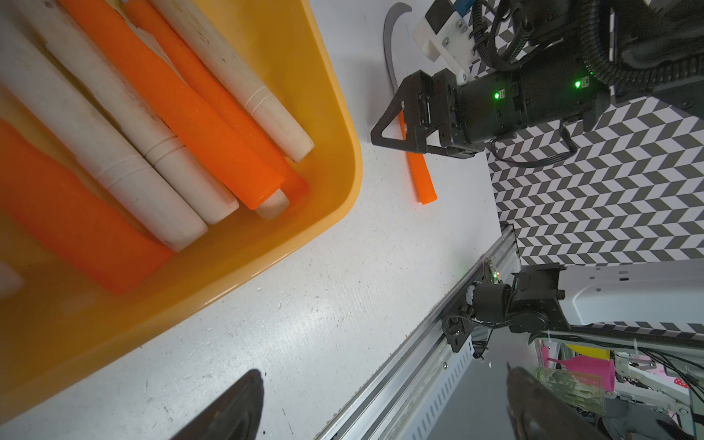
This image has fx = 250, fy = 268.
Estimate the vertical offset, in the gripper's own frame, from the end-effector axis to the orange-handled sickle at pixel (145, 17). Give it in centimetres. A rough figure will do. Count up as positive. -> 13
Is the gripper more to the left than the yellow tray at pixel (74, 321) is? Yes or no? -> no
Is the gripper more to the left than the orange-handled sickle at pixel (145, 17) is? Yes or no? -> no
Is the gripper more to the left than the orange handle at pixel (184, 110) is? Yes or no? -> no
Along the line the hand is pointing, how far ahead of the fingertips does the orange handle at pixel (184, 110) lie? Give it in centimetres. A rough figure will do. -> 9
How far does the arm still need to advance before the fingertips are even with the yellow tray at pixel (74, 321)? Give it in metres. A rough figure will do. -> 0.03
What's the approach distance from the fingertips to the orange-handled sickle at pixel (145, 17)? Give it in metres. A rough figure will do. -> 0.12
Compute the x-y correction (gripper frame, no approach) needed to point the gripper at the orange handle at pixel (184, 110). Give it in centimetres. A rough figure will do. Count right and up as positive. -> -10, 8
